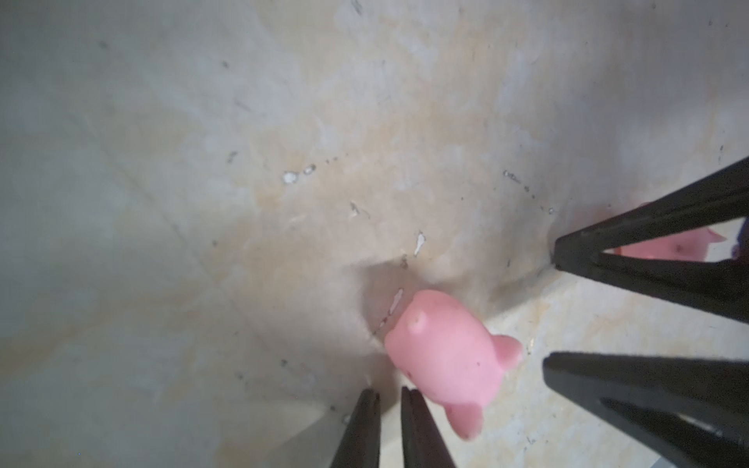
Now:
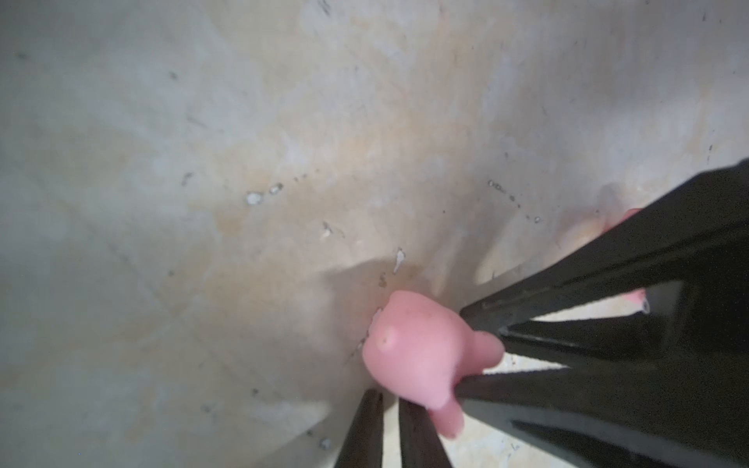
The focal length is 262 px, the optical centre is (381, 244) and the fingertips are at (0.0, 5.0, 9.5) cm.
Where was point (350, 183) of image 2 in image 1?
[376, 167]
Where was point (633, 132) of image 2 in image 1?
[643, 131]
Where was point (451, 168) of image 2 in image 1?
[468, 157]
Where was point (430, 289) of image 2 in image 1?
[449, 273]
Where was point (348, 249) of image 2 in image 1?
[373, 229]
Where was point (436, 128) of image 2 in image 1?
[455, 119]
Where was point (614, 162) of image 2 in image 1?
[626, 158]
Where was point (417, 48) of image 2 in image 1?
[438, 45]
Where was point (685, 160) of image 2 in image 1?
[697, 160]
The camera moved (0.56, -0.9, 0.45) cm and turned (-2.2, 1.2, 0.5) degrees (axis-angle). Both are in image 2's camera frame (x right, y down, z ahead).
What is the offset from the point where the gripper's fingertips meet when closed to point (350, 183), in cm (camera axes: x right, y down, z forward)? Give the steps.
Match in image 1: (376, 167)
Lens distortion: small
Without the rotation = (376, 167) rotated by (2.2, -1.2, -0.5) degrees = (370, 156)
Shift in y = 156 − 183 = -27 px
Pixels from centre = 156 − 244 = -88 px
Depth = (focal length × move down − pixels from centre × move ahead) ÷ shift = (262 × (-0.9) − (-88) × 0.45) ÷ (-27) = (-235.8 − (-39.6)) ÷ (-27) = -196.2 ÷ (-27) = 7.3 cm
Right of the camera = (x − centre x) × depth ÷ focal length = (350 − 381) × 7.3 ÷ 262 = -0.9 cm
Down from the camera = (y − centre y) × depth ÷ focal length = (183 − 244) × 7.3 ÷ 262 = -1.7 cm
From the fingertips = (right, down, depth) − fingertips = (-0.9, -1.7, 7.3) − (0.0, 5.0, 9.5) = (-0.9, -6.7, -2.2) cm
Would the fingertips close on that exact spot? no
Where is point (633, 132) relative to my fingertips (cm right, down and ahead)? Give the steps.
Match in image 1: (643, 131)
Lens distortion: small
Without the rotation = (643, 131) rotated by (2.2, -1.2, -0.5) degrees = (636, 119)
Shift in y = 119 − 132 = -13 px
Pixels from centre = 119 − 244 = -125 px
Depth = (focal length × move down − pixels from centre × move ahead) ÷ shift = (262 × (-0.9) − (-125) × 0.45) ÷ (-13) = (-235.8 − (-56.25)) ÷ (-13) = -179.55 ÷ (-13) = 13.8 cm
Right of the camera ≈ 13.3 cm
Down from the camera ≈ -5.6 cm
From the fingertips = (right, down, depth) − fingertips = (13.3, -5.6, 13.8) − (0.0, 5.0, 9.5) = (13.3, -10.6, 4.3) cm
Would the fingertips close on that exact spot? no
